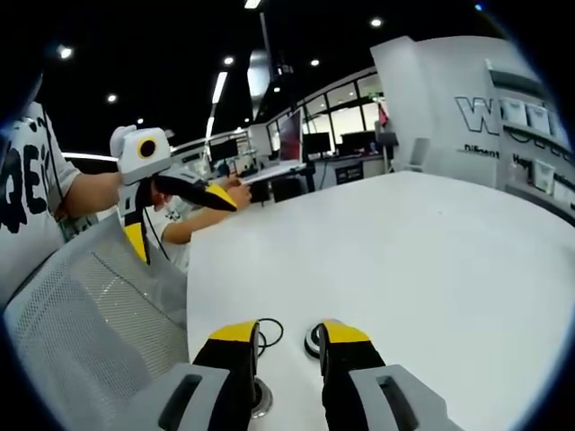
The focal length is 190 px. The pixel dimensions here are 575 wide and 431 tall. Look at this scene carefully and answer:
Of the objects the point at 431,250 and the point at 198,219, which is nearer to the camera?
the point at 431,250

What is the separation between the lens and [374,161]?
202.1cm

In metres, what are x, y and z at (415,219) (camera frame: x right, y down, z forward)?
(0.289, -0.020, 0.370)

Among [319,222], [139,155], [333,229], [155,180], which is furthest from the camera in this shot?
[319,222]

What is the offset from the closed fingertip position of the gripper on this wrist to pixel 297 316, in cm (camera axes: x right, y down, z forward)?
(0.6, 4.4, 8.5)

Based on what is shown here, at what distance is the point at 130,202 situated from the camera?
6.49 inches

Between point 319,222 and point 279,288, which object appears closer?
point 279,288

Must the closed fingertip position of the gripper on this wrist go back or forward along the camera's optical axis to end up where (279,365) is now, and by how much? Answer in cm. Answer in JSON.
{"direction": "forward", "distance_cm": 2.7}

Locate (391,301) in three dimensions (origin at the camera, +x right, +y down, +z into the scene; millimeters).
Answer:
(125, 90, 199)

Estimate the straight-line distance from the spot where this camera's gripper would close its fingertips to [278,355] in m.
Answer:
0.08

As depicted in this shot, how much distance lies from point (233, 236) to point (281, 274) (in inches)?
8.83

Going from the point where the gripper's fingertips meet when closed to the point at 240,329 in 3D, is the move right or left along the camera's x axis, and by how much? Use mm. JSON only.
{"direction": "left", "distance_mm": 32}

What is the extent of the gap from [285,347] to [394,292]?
151 millimetres

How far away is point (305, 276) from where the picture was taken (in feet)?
0.91

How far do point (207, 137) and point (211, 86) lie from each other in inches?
71.48

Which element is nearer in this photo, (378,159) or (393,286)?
(393,286)

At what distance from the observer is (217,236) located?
490 mm

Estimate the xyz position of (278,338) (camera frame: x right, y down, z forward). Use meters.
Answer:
(-0.013, 0.122, 0.184)

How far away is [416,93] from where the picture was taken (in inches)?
52.67

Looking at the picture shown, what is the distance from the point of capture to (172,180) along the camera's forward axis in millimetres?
215

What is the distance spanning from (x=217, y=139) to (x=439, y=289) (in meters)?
5.06

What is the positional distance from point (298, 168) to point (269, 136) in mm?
4451

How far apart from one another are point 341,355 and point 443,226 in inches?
15.81

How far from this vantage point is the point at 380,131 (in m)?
2.07

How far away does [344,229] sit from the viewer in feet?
1.28

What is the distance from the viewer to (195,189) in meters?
0.21

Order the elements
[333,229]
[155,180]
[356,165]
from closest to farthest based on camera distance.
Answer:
[155,180] → [333,229] → [356,165]
